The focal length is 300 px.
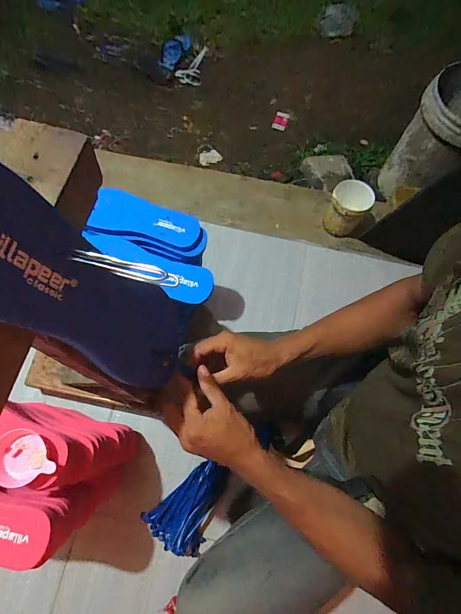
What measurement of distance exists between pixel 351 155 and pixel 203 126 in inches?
26.64

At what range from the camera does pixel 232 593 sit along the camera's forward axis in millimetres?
293

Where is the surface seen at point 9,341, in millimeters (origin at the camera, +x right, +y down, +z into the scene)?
(-137, 24, 178)

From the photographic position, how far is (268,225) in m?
1.072

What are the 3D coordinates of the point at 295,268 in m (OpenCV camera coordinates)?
(0.178, -0.089, 0.862)

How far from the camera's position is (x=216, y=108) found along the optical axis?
5.160 feet

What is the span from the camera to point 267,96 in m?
1.628

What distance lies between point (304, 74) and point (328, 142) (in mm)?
370

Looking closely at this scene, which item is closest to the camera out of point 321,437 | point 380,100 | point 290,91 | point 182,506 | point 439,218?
point 321,437

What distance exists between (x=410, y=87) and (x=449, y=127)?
51.6cm

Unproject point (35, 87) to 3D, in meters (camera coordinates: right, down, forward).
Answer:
(-0.888, -0.959, 1.509)

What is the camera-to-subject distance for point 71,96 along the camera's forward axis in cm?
151.4

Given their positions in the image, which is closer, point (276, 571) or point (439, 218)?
point (276, 571)

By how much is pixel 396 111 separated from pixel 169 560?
6.109 feet

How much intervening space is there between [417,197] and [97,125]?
1.434m

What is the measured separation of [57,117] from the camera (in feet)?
5.082

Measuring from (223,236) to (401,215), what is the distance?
1.421 ft

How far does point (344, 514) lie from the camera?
28.6 cm

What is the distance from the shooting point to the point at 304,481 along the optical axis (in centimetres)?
30.2

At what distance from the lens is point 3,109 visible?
153.4 cm

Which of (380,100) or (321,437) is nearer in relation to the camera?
(321,437)

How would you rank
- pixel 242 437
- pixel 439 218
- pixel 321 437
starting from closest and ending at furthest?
1. pixel 242 437
2. pixel 321 437
3. pixel 439 218
